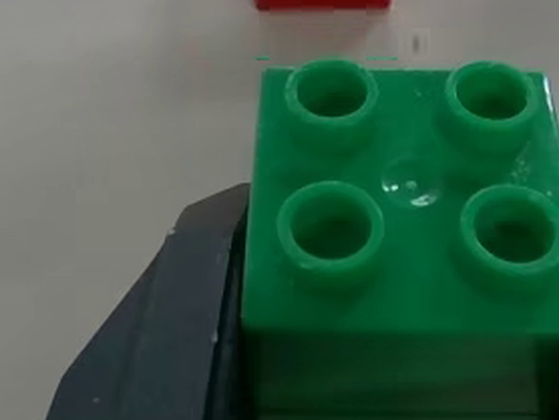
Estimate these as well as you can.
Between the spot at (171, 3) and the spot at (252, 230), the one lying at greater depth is the spot at (171, 3).
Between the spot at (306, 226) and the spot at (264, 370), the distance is 1.4 centimetres.
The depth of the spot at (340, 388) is 7.7 centimetres.
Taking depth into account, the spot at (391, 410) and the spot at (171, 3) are 13.2 centimetres apart.
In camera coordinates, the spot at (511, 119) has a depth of 7.7 centimetres.
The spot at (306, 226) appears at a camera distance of 7.4 centimetres.
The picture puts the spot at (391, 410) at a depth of 8.0 centimetres.
